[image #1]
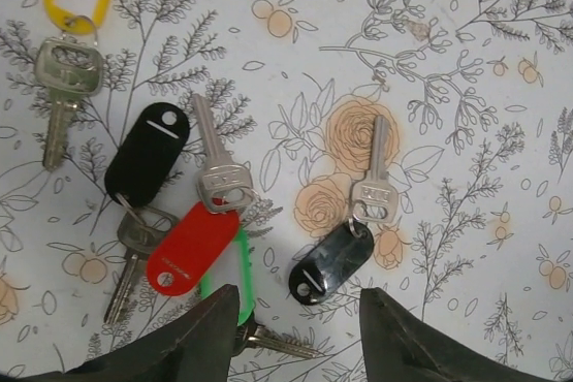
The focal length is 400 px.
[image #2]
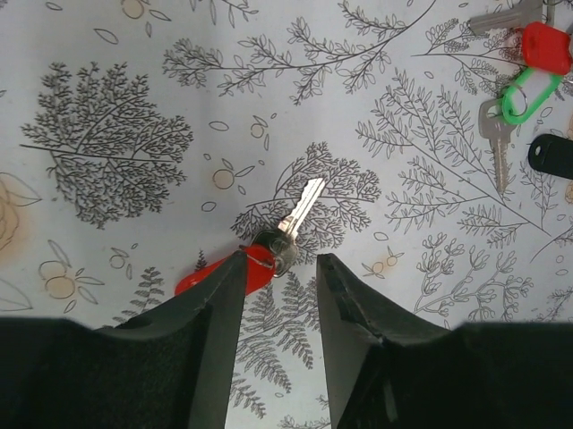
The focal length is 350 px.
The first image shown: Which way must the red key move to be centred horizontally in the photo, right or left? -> right
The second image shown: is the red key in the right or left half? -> right
